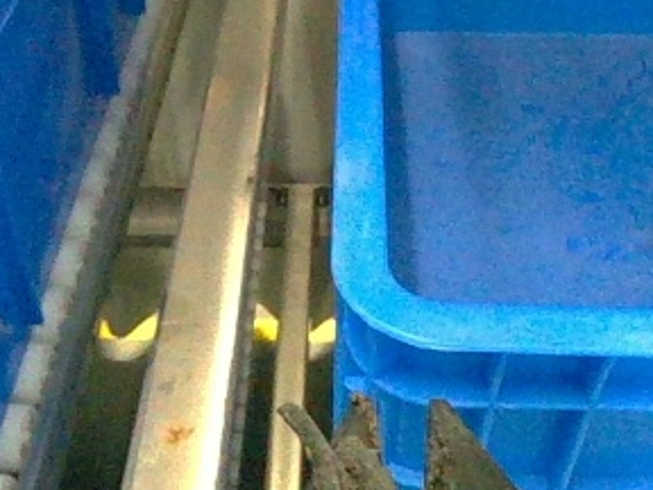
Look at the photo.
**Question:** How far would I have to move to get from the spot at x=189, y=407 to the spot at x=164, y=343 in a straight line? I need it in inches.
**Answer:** Roughly 1.7 in in a straight line.

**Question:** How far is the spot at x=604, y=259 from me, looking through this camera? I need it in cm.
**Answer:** Estimated at 49.0 cm.

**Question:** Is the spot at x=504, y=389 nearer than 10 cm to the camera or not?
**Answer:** Nope

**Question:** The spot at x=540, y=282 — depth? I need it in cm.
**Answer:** Estimated at 47.8 cm.

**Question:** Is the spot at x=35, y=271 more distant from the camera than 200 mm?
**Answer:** Yep

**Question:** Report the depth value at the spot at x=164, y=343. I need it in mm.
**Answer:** Its depth is about 431 mm.

